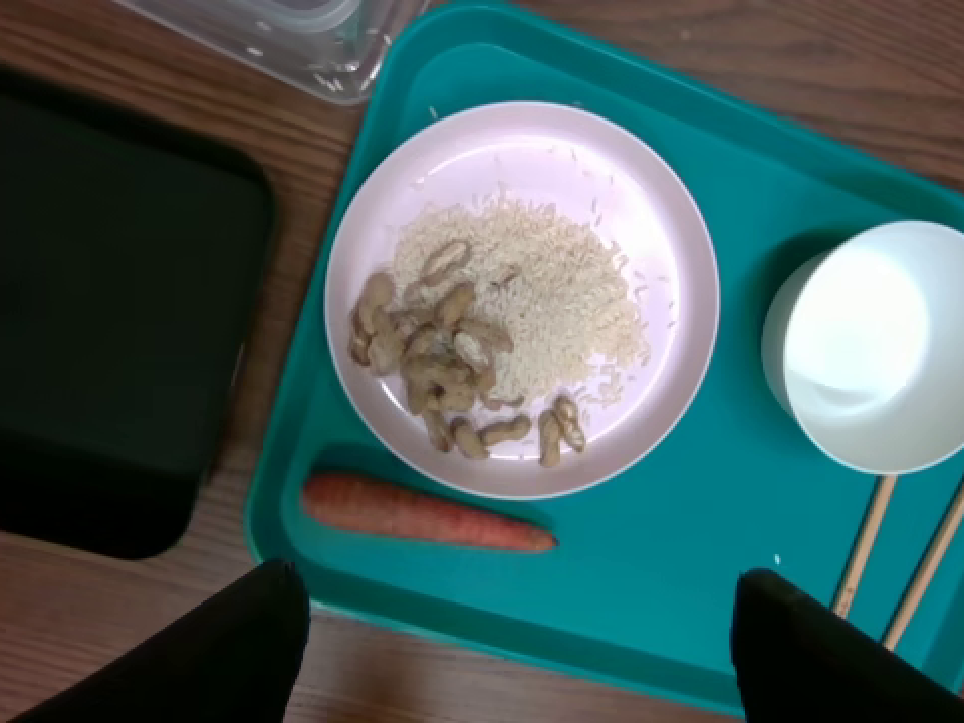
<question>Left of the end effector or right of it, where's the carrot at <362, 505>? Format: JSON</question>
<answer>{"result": "left"}</answer>
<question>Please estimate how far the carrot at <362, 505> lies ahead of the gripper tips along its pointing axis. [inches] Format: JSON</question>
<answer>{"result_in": 7}</answer>
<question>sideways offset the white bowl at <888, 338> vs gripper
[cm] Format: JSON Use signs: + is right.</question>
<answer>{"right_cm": 20}</answer>
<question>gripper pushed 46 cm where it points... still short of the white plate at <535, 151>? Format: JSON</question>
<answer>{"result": false}</answer>
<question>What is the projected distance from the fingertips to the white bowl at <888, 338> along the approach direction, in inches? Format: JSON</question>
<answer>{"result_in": 10}</answer>
